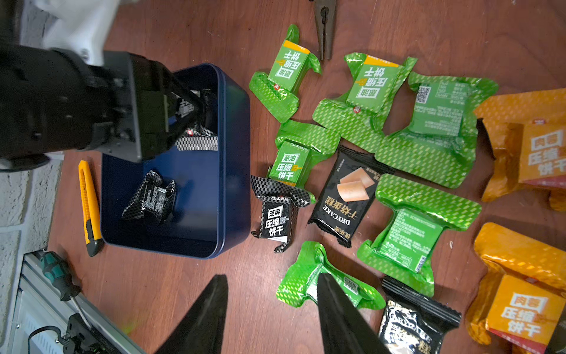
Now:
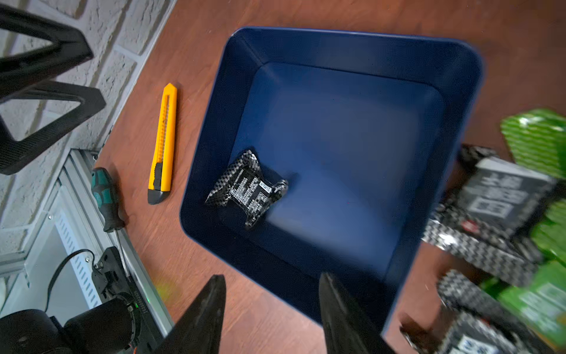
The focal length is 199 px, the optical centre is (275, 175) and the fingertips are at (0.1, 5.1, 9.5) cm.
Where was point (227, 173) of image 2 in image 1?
[136, 191]
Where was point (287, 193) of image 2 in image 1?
[186, 190]
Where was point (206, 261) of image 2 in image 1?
[143, 274]
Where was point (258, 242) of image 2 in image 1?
[164, 232]
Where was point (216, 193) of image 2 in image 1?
[129, 208]
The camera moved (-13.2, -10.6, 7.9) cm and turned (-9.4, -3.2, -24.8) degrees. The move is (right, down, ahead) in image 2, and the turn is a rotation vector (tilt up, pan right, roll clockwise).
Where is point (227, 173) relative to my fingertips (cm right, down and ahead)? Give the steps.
In image 1: (136, 191)
Lens distortion: small
With the camera's turn undone = (136, 191) rotated by (9.4, 3.2, 24.8) degrees = (161, 102)
Shift in y = 102 − 173 = -71 px
Pixels from centre = 102 − 175 = -73 px
Depth = (focal length × move down − pixels from centre × move ahead) / shift = (199 × (-10.6) − (-73) × 7.9) / (-71) = (-2109.4 − (-576.7)) / (-71) = -1532.7 / (-71) = 21.6 cm
Right of the camera = (x − centre x) × depth / focal length = (227 − 275) × 21.6 / 199 = -5.2 cm
Down from the camera = (y − centre y) × depth / focal length = (173 − 175) × 21.6 / 199 = -0.2 cm
From the fingertips = (right, down, depth) − fingertips = (-5.2, -0.2, 21.6) − (0.1, 5.1, 9.5) = (-5.3, -5.3, 12.1) cm
Between the fingers? no
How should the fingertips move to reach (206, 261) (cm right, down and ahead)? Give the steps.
In image 1: (143, 274)
Lens distortion: small
With the camera's turn undone = (143, 274) rotated by (9.4, 3.2, 24.8) degrees = (143, 178)
Shift in y = 178 − 261 = -83 px
Pixels from centre = 178 − 175 = 3 px
Depth = (focal length × move down − pixels from centre × move ahead) / shift = (199 × (-10.6) − 3 × 7.9) / (-83) = (-2109.4 − 23.7) / (-83) = -2133.1 / (-83) = 25.7 cm
Right of the camera ≈ -9.0 cm
Down from the camera ≈ 10.4 cm
From the fingertips = (right, down, depth) − fingertips = (-9.0, 10.4, 25.7) − (0.1, 5.1, 9.5) = (-9.1, 5.3, 16.2) cm
Between the fingers? no
